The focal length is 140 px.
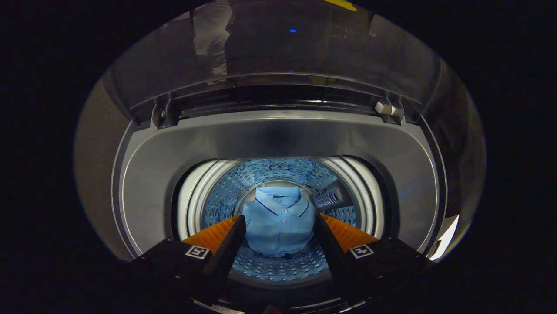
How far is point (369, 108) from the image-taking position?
0.128 meters

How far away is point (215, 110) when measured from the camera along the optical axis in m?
0.121

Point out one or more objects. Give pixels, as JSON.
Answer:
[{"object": "drum", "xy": [278, 174]}, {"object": "washing machine", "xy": [278, 135]}]
